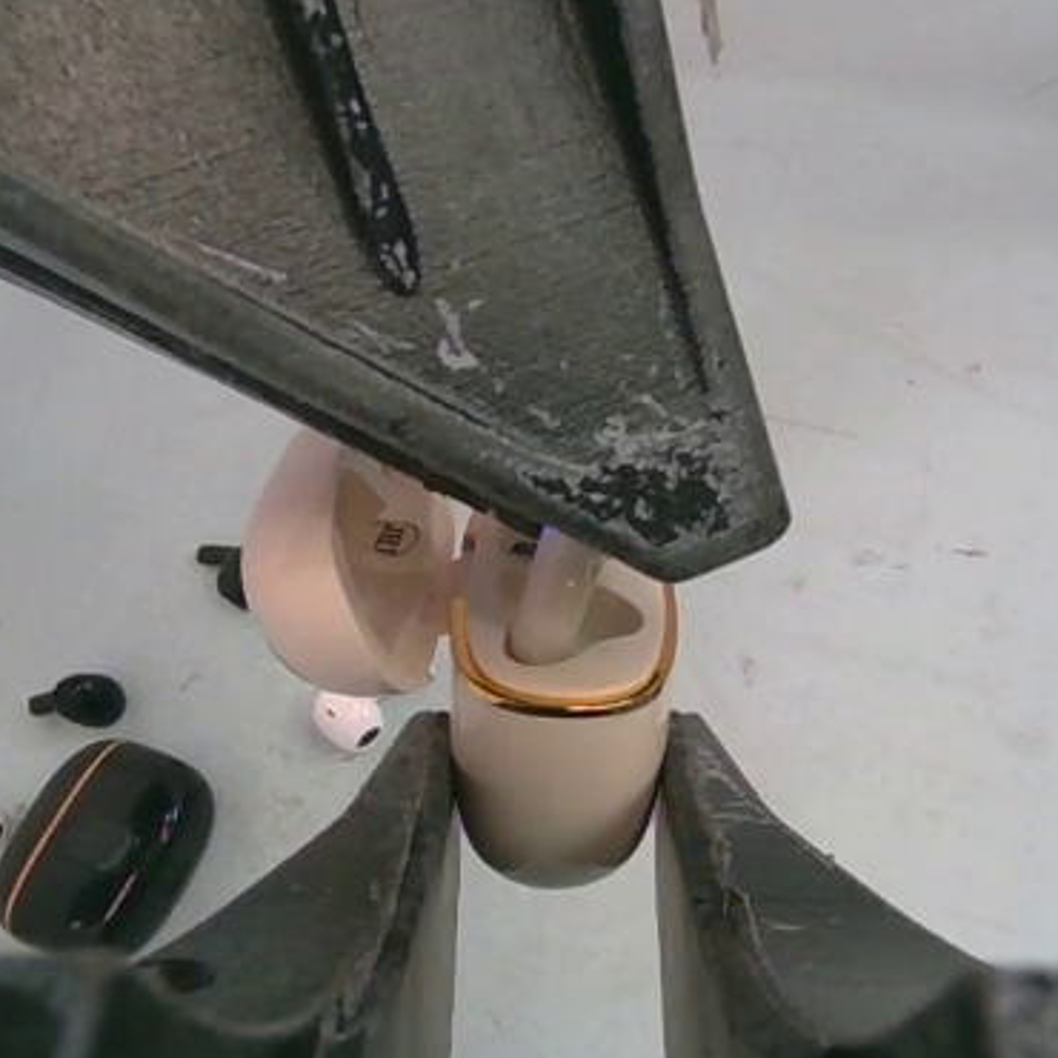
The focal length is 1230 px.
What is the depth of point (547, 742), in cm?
11.5
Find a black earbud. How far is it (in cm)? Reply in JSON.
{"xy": [90, 701], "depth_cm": 32.9}
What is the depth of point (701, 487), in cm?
9.9
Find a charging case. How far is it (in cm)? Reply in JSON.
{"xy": [367, 587], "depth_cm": 11.5}
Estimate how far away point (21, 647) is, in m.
0.357
